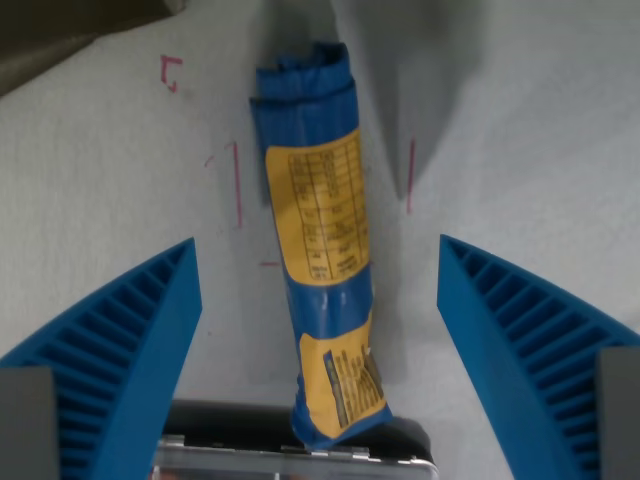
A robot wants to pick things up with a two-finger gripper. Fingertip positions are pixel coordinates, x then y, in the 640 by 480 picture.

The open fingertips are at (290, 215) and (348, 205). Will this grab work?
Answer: No

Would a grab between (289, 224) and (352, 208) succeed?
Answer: No

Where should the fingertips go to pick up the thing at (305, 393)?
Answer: [[256, 263], [395, 245]]

